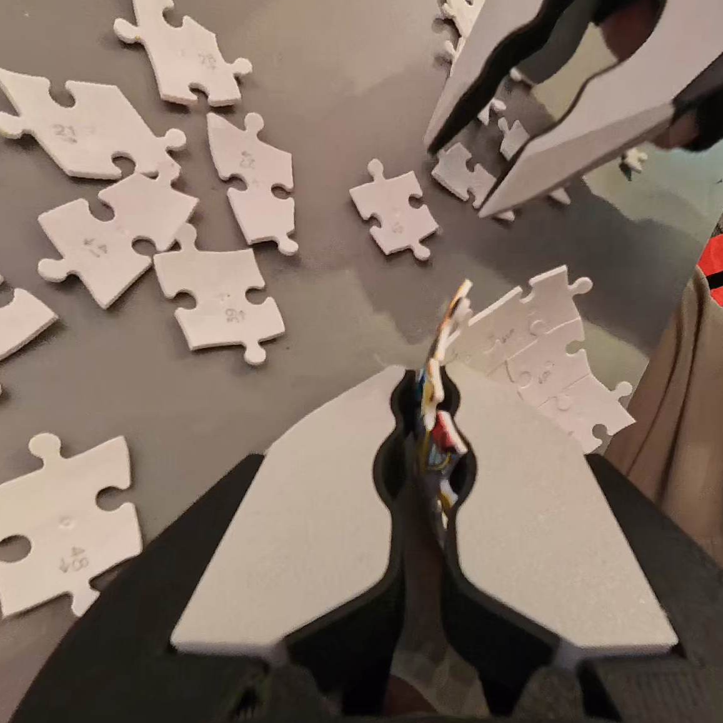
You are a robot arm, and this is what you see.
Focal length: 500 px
Checking: how far is point (x=269, y=297) from point (x=656, y=715)? Report lengths in mm. approximately 133 mm
Give me the depth of point (x=269, y=297). Report lengths in mm. approximately 154 mm
From where this photo was taken, how far away is point (x=198, y=652)? Report lengths in mm. approximately 62 mm
What's the distance to point (x=656, y=715) from the camera position? Report lengths in mm. approximately 48 mm
Report the depth value at point (x=45, y=284). Report lengths in mm. approximately 134 mm
